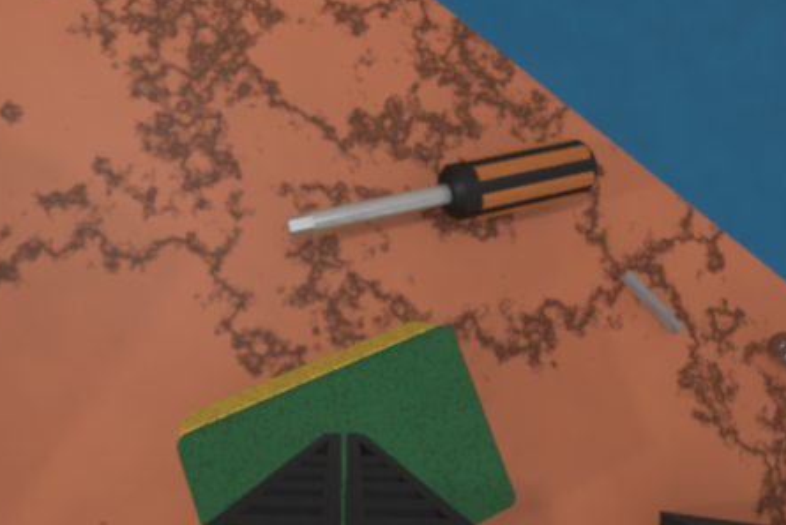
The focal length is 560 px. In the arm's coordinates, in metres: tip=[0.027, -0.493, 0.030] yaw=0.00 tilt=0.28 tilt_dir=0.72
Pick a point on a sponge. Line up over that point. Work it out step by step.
Sponge: at (355, 393)
Spot straight below the gripper: (277, 372)
Error right in the image ≈ 0.023 m
Error up in the image ≈ -0.002 m
Image right, in the arm's axes = (cos(yaw), sin(yaw)) = (cos(0.00), sin(0.00)) = (1.000, 0.000)
Image up, in the arm's axes = (-sin(yaw), cos(yaw)) = (0.000, 1.000)
Move = error right × image right + error up × image up = 0.023 × (1.000, 0.000) + (-0.002) × (0.000, 1.000) = (0.023, -0.002) m
New position = tip + move = (0.027, -0.493) + (0.023, -0.002) = (0.050, -0.495) m
Distance to move = √(0.023² + (-0.002)²) = 0.023 m
Lined up to begin with (within 0.02 m)? 0.023 ≥ 0.02, so no
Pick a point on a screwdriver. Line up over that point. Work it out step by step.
Screwdriver: at (476, 188)
Spot straight below the gripper: (277, 372)
Error right in the image ≈ 0.075 m
Error up in the image ≈ 0.073 m
Image right, in the arm's axes = (cos(yaw), sin(yaw)) = (cos(0.00), sin(0.00)) = (1.000, 0.000)
Image up, in the arm's axes = (-sin(yaw), cos(yaw)) = (0.000, 1.000)
Move = error right × image right + error up × image up = 0.075 × (1.000, 0.000) + 0.073 × (0.000, 1.000) = (0.075, 0.073) m
New position = tip + move = (0.027, -0.493) + (0.075, 0.073) = (0.102, -0.420) m
Distance to move = √(0.075² + 0.073²) = 0.105 m
Lined up to begin with (within 0.02 m)? 0.105 ≥ 0.02, so no
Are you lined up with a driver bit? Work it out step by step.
Driver bit: at (650, 301)
Spot straight below the gripper: (277, 372)
Error right in the image ≈ 0.168 m
Error up in the image ≈ 0.029 m
Image right, in the arm's axes = (cos(yaw), sin(yaw)) = (cos(0.00), sin(0.00)) = (1.000, 0.000)
Image up, in the arm's axes = (-sin(yaw), cos(yaw)) = (0.000, 1.000)
Move = error right × image right + error up × image up = 0.168 × (1.000, 0.000) + 0.029 × (0.000, 1.000) = (0.168, 0.029) m
New position = tip + move = (0.027, -0.493) + (0.168, 0.029) = (0.195, -0.464) m
Distance to move = √(0.168² + 0.029²) = 0.170 m
Lined up (within 0.02 m)? 0.170 ≥ 0.02, so no
